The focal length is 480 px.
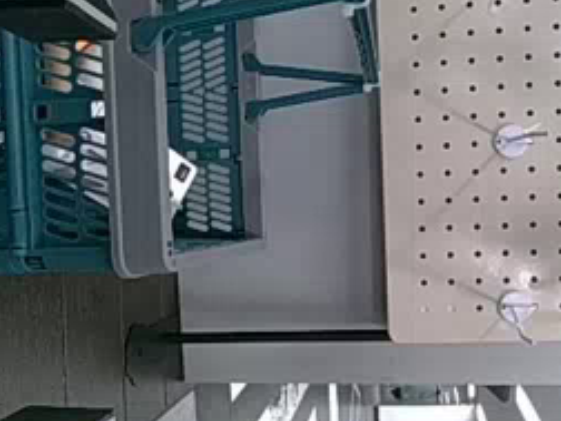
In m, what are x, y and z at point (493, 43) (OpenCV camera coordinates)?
(0.220, -0.174, 0.476)

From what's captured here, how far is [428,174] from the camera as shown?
0.49m

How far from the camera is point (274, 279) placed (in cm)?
57.7

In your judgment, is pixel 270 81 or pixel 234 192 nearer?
pixel 234 192

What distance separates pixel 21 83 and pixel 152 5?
0.272ft

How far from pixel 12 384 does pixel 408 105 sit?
0.42 meters

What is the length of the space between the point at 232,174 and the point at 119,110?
0.19 meters

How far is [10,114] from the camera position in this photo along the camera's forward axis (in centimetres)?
28.0

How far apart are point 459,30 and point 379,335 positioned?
33.9cm

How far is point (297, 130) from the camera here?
22.34 inches

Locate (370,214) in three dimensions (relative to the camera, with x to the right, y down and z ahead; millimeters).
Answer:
(104, 5, 544)

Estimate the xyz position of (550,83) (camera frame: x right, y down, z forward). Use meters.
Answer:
(0.277, -0.132, 0.461)

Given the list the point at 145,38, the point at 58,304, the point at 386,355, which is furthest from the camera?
the point at 386,355

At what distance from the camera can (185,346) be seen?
0.61 m

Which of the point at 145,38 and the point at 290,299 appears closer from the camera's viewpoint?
the point at 145,38

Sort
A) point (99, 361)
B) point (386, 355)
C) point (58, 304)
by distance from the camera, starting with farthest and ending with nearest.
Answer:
point (386, 355)
point (99, 361)
point (58, 304)

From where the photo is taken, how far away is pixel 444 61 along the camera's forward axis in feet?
1.61

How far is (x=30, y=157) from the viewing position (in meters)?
0.29

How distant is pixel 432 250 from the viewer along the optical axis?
1.622 ft

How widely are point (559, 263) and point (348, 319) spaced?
0.788 feet

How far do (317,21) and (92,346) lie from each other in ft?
1.35

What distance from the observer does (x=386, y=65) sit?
505 millimetres
